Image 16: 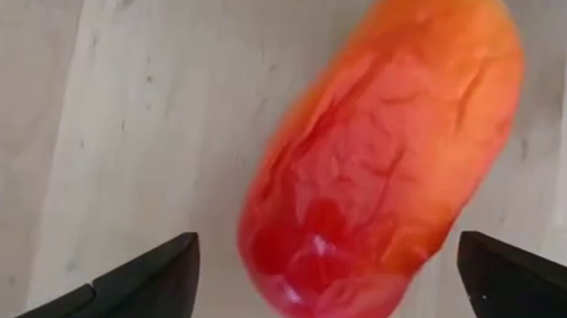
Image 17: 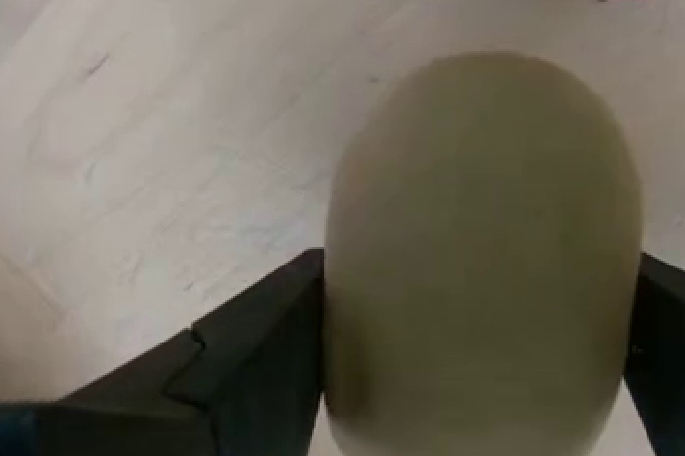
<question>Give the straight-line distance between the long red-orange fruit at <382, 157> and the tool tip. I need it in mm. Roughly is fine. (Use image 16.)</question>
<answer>The long red-orange fruit at <382, 157> is located 28 millimeters from the end effector's fingertips.</answer>
